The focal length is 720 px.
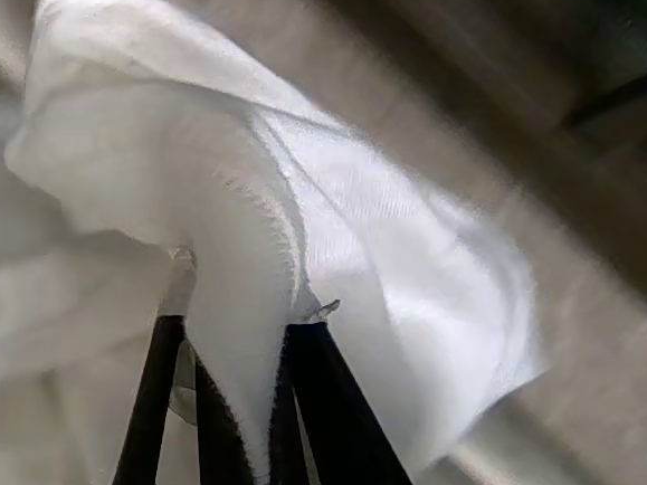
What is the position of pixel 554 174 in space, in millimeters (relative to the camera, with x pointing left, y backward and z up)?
(-104, -371, 30)

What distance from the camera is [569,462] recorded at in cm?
40.1

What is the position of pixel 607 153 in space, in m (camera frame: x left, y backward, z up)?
(-0.123, -0.361, 0.038)

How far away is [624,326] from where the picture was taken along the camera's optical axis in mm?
410

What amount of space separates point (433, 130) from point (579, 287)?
4.35 inches

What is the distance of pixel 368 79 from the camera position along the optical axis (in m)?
0.38

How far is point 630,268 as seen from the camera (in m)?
0.40

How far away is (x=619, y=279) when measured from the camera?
40.8cm

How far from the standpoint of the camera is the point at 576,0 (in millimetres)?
371

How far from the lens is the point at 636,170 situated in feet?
1.20

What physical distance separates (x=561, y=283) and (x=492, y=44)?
12.9 cm

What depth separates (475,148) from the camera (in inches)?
15.35

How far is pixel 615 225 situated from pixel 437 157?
0.284ft

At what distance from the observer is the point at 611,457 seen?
400 mm

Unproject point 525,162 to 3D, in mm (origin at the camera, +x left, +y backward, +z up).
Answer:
(-92, -375, 37)

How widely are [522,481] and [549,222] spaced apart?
0.830 ft
